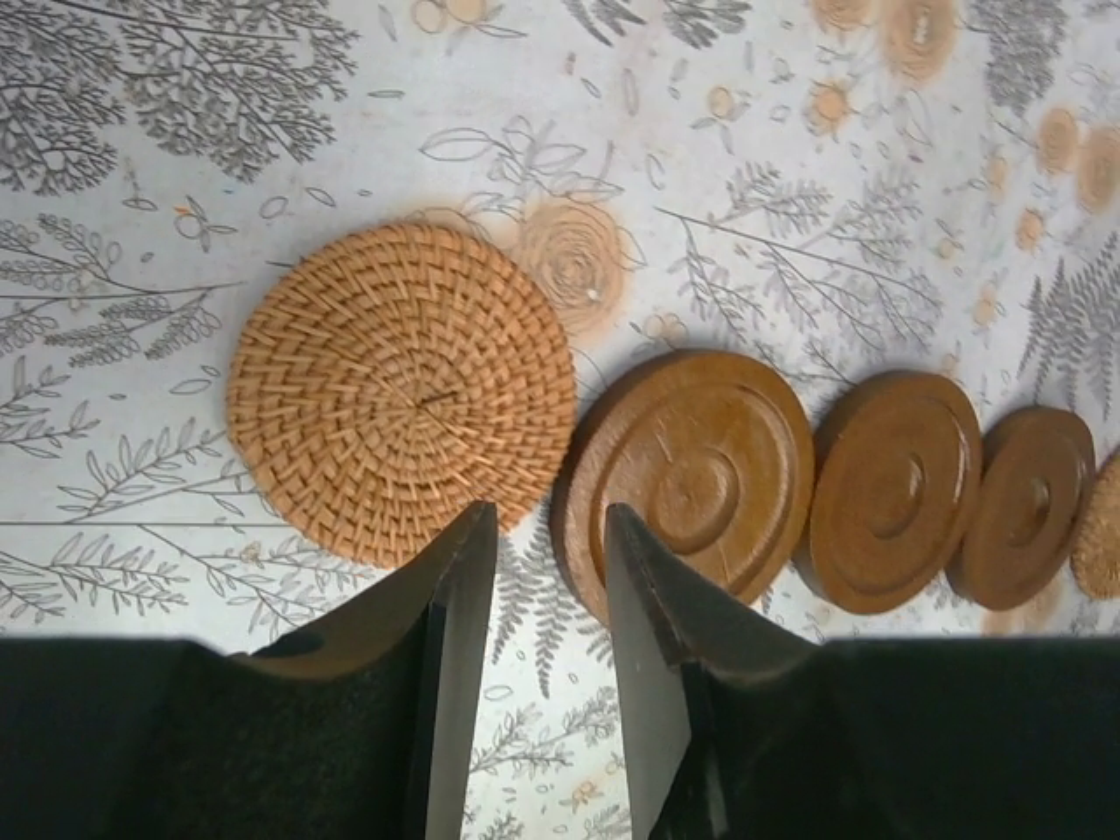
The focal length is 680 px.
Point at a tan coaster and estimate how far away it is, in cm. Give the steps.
Position in the image: (399, 419)
Edge pixels: (234, 445), (566, 336)
Size in the image = √((566 - 234)² + (445 - 336)²) = 349 px
True size ≈ 9.8 cm
Depth = focal length × true size / size in the image = 680 × 9.8 / 349 = 19.1 cm
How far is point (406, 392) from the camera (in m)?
0.19
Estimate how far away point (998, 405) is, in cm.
32.9
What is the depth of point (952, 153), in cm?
27.5
